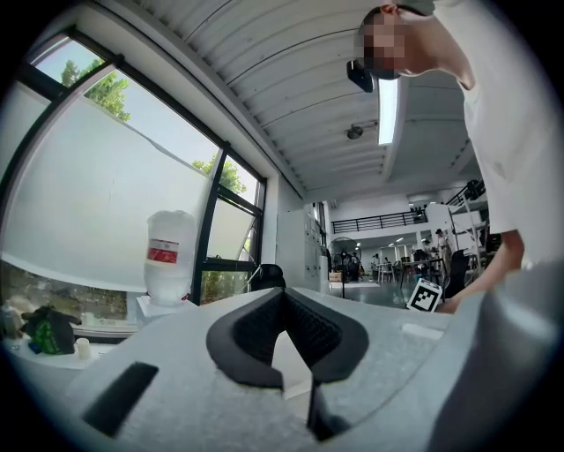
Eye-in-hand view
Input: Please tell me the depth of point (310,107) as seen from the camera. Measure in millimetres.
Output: 1367 millimetres
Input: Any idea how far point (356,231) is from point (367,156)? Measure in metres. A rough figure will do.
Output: 4.10 metres
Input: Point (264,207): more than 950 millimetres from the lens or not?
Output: Yes
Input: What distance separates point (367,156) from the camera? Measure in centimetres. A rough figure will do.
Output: 208 centimetres
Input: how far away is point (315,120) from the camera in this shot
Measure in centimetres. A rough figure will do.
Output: 155 centimetres
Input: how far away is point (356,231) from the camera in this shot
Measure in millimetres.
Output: 5430 millimetres
